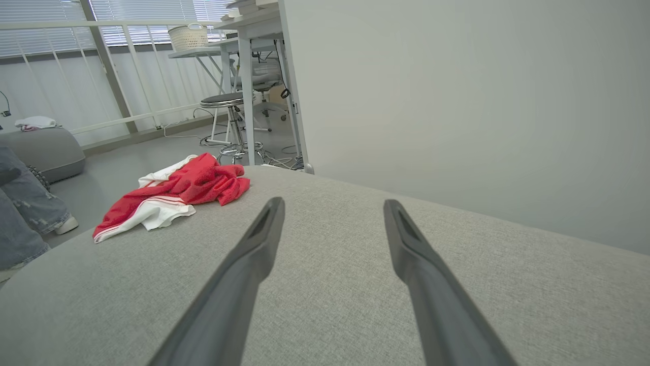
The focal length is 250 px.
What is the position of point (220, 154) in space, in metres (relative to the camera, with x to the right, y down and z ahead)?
(-0.725, -0.194, 1.722)

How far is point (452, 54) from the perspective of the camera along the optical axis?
47.3cm

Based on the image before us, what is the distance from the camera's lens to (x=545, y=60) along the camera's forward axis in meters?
0.386

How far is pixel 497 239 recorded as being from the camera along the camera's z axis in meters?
0.298

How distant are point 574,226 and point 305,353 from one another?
0.542m

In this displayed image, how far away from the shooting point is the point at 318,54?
0.684 meters

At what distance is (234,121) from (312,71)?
3.368 ft

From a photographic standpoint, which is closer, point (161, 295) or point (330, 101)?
point (161, 295)

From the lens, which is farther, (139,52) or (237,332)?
(139,52)

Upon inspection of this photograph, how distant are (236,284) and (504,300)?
0.249 meters

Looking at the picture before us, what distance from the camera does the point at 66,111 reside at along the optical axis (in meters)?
2.259

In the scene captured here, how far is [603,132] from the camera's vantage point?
37.1 cm

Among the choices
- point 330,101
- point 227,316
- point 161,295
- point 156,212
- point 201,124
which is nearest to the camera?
point 227,316

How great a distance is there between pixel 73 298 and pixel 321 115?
66.8 cm

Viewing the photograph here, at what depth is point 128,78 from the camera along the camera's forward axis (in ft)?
8.291

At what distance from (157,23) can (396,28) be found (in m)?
3.153

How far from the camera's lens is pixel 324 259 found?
28.4 cm

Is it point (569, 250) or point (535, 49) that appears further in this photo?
point (535, 49)

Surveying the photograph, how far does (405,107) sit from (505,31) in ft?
0.733

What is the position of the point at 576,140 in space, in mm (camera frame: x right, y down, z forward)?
(421, -71, 400)

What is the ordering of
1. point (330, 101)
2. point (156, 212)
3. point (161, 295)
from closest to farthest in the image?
point (161, 295)
point (156, 212)
point (330, 101)

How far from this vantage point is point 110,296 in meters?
0.280

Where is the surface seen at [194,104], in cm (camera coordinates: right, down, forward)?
(-159.4, -94.9, 299.9)
